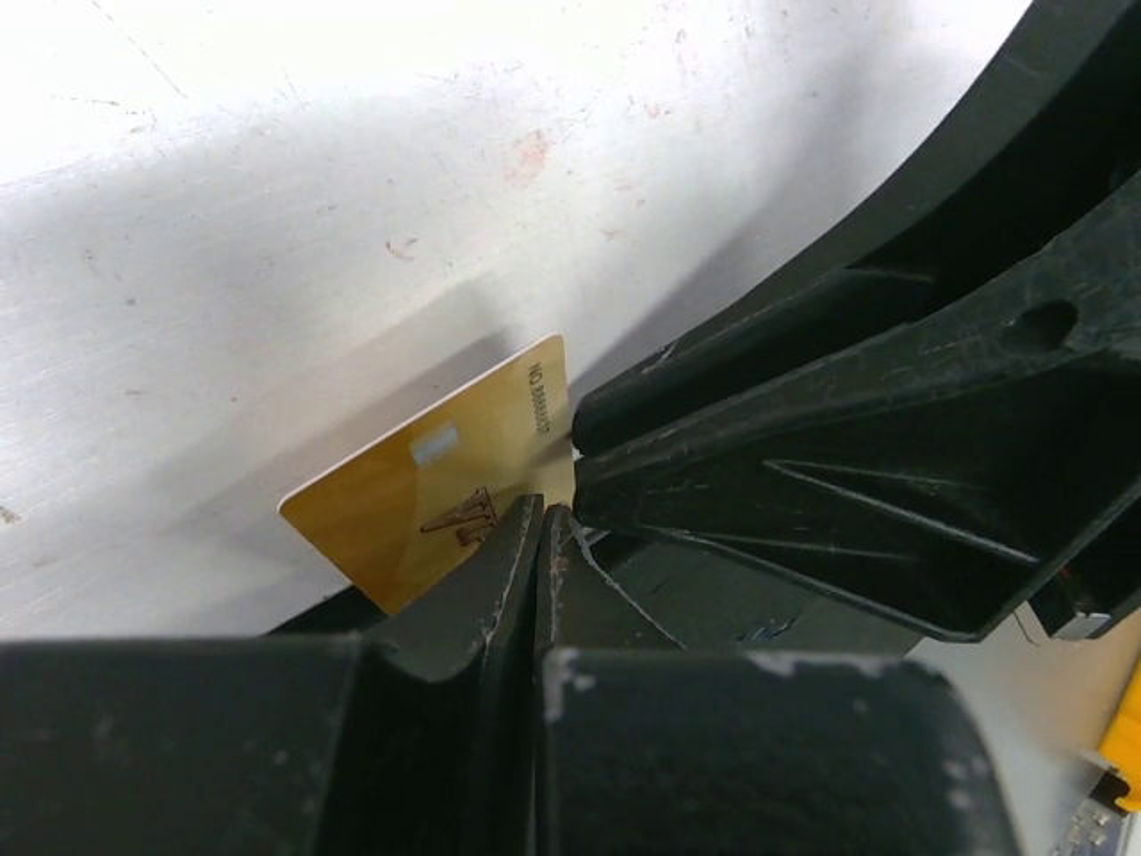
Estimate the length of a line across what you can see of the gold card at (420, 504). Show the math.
Physical size ≈ 5.4 cm
Edges: (330, 561), (567, 413)
Apparent size = √((567 − 330)² + (561 − 413)²) = 279 px
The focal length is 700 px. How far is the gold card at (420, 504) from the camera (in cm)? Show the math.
Distance from the camera = focal length × physical size / apparent size = 700 × 5.4 / 279 = 13.5 cm
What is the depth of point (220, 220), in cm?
10.9
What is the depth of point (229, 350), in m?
0.115
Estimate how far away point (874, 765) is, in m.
0.030
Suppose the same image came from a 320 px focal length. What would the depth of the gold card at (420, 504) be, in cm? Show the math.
Distance from the camera = focal length × physical size / apparent size = 320 × 5.4 / 279 = 6.2 cm
